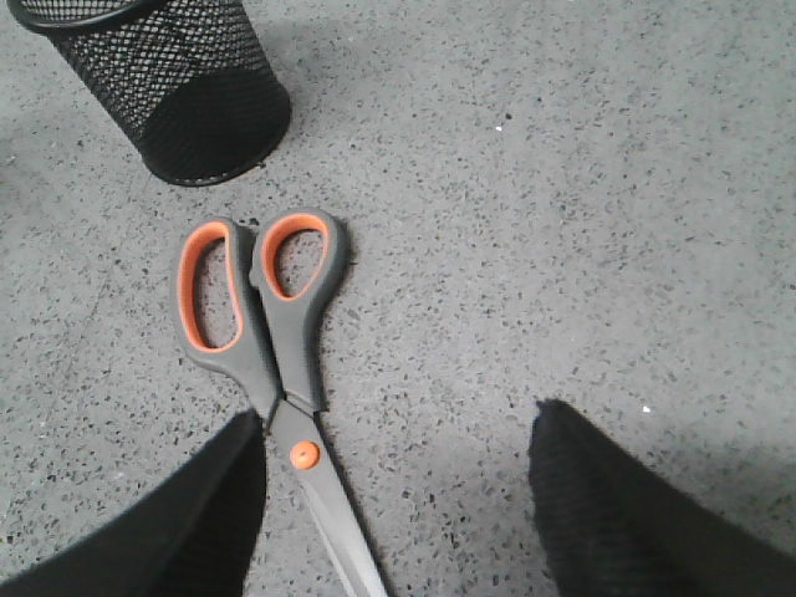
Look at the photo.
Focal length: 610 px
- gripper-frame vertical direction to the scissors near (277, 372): down
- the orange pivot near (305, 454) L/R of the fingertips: left
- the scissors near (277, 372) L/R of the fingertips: left
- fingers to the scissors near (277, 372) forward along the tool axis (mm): 115
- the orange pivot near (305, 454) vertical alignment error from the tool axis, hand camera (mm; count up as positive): -62
